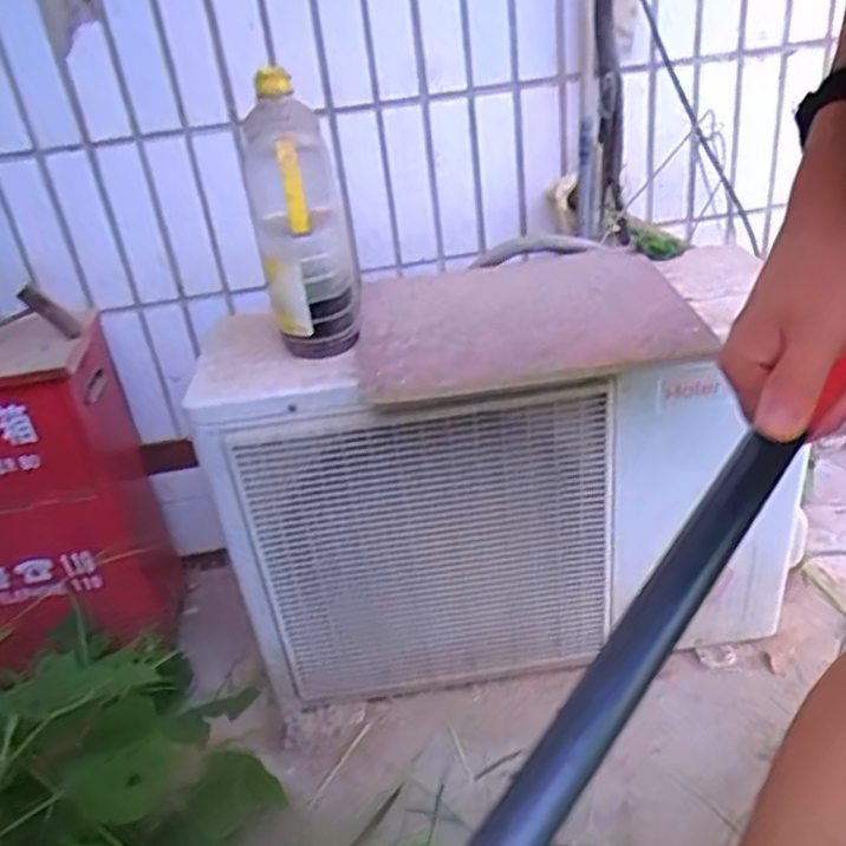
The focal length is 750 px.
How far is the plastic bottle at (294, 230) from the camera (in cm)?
86.3
